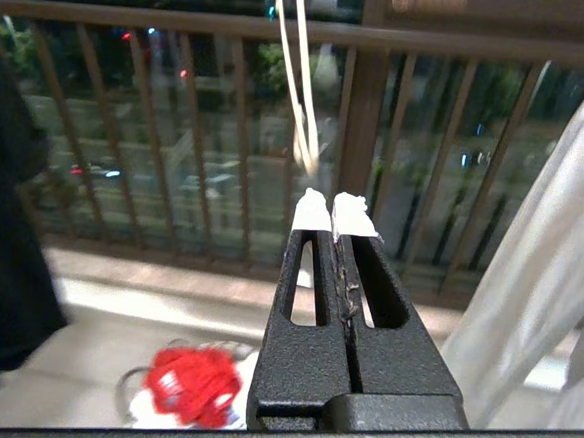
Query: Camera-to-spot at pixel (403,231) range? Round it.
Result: 1.2 m
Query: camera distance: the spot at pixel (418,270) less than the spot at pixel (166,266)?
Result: yes
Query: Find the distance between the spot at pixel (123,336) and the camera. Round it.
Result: 1.6 m
